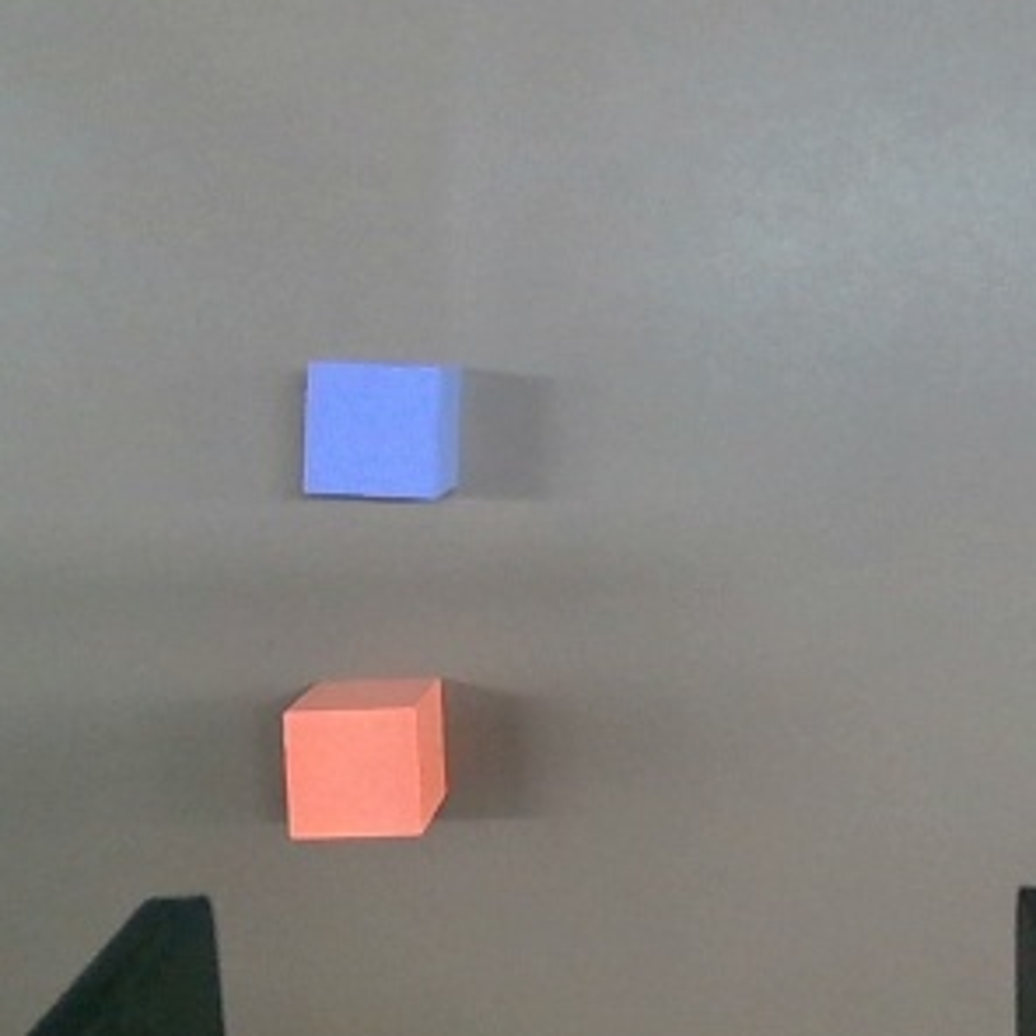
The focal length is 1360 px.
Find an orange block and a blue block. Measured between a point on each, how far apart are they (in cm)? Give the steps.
Orange block: pixel (362, 740), depth ~ 62.5 cm
Blue block: pixel (376, 418), depth ~ 61.8 cm
Gap across the image ~ 14.9 cm
Depth gap = 62.5 - 61.8 = 0.7 cm
Straight-line distance = sqrt(gap across the image**2 + depth gap**2) = sqrt(14.9**2 + 0.7**2) = 14.9 cm
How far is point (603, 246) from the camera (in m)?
0.670
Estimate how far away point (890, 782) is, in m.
0.687
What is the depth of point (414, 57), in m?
0.664
